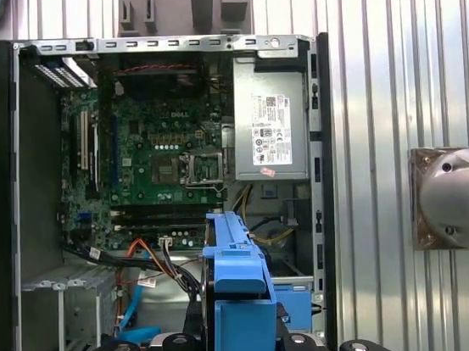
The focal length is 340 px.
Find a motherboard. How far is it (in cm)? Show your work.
Pixel: (143, 169)
Endpoints: (62, 169), (224, 170)
Apparent size = sqrt((224 - 62)**2 + (170 - 169)**2) = 162 px
Actual size ~ 24.3 cm
Depth = focal length * actual size / apparent size = 340 * 24.3 / 162 = 51.0 cm
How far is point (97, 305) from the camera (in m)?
0.37
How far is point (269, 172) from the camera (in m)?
0.36
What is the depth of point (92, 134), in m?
0.44
